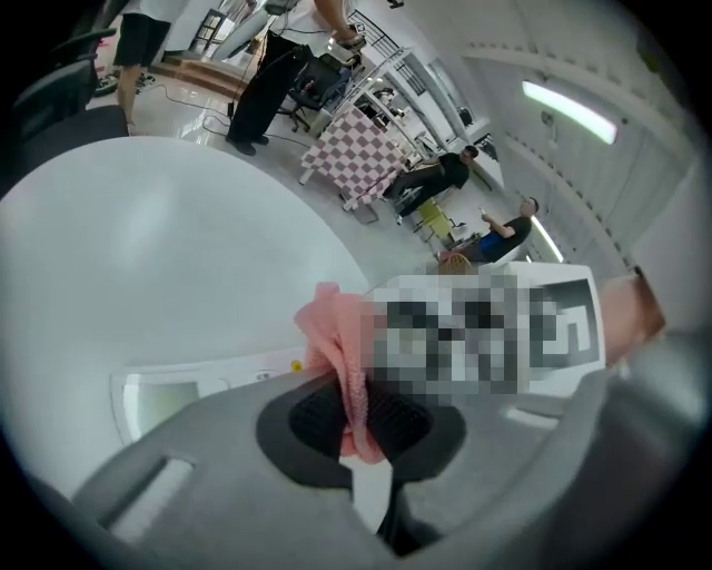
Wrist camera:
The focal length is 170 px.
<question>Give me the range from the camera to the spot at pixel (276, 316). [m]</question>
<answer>0.139</answer>
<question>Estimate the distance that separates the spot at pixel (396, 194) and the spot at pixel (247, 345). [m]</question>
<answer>1.812</answer>
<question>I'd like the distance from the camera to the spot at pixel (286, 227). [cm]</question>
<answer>18.4</answer>
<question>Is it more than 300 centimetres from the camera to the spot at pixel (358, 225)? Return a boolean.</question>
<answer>False</answer>
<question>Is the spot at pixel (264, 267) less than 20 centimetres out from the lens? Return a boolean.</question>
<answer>True</answer>
